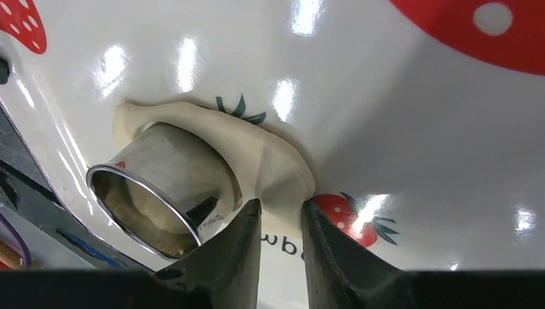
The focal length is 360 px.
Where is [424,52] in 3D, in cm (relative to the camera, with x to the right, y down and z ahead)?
(3.8, -2.5, 8.7)

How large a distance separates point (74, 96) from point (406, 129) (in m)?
0.169

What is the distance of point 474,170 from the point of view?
100mm

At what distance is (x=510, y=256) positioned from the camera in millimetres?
112

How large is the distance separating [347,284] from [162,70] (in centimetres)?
11.3

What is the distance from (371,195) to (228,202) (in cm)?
6.3

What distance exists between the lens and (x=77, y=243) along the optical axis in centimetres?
39.8

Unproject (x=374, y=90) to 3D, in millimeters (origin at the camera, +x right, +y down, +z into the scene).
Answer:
(29, -18, 100)

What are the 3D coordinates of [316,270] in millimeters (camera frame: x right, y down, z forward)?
(13, 35, 106)

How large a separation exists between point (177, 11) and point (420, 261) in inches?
5.03

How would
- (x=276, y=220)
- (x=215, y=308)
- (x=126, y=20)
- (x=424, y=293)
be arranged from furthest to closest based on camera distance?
(x=276, y=220), (x=126, y=20), (x=215, y=308), (x=424, y=293)

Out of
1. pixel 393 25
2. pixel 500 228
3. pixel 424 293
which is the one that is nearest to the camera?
pixel 424 293

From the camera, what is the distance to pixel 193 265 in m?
0.080

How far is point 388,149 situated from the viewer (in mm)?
111

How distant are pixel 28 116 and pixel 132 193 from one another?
11.6 centimetres

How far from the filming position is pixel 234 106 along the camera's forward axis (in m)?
0.134

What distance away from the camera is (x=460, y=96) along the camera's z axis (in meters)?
0.089

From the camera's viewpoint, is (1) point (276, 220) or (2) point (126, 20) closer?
(2) point (126, 20)

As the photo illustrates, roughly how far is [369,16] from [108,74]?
12.2 centimetres

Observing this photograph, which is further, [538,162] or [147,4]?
[147,4]

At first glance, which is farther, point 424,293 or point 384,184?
point 384,184

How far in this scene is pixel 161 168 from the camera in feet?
0.455

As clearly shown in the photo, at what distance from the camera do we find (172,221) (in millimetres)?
166
